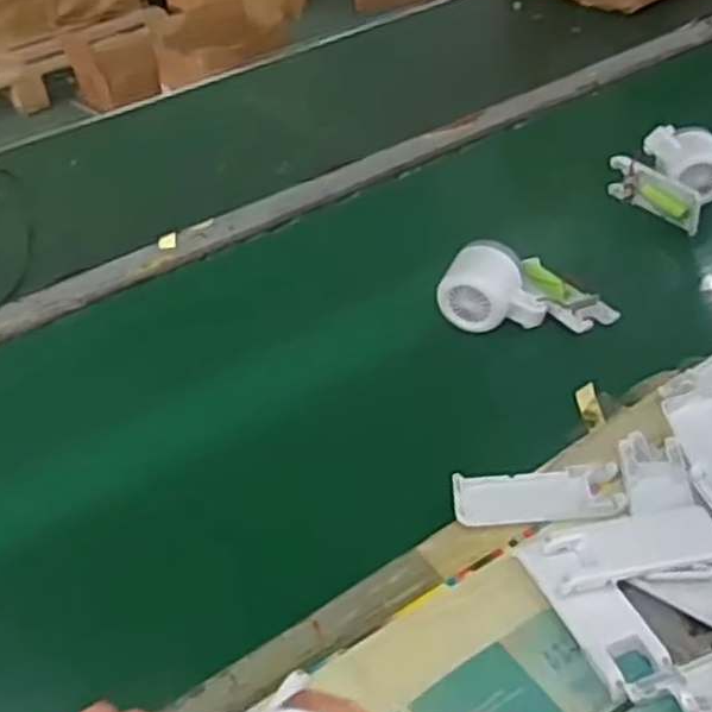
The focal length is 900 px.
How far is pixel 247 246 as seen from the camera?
867 millimetres

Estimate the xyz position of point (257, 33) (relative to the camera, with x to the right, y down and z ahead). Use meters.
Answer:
(-0.282, -0.921, 2.591)

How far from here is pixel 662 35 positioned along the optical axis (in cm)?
113.2

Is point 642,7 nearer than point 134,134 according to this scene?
No

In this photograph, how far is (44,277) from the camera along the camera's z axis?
84.6 centimetres

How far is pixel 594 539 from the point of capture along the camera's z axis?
521 mm

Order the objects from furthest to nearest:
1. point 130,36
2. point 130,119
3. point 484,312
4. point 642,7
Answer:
point 130,36 → point 642,7 → point 130,119 → point 484,312

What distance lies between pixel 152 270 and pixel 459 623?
1.555 ft

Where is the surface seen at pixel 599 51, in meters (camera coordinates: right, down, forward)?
(0.297, -0.371, 1.093)

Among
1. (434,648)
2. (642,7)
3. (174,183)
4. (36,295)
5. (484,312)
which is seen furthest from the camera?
(642,7)

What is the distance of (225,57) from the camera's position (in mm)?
2586

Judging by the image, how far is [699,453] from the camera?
560mm

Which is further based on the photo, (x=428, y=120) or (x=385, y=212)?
(x=428, y=120)

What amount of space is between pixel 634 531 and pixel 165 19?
7.911 ft

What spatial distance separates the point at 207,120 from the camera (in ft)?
3.310

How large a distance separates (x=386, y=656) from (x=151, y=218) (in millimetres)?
544

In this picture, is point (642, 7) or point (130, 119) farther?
point (642, 7)

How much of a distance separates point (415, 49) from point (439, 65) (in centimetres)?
4.0

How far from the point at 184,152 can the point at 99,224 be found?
0.456 feet

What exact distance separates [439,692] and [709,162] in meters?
0.552

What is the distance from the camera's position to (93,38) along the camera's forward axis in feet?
8.534

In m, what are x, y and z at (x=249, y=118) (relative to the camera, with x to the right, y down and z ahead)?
(-0.119, -0.266, 1.011)

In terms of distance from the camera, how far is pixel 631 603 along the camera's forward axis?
1.663 ft
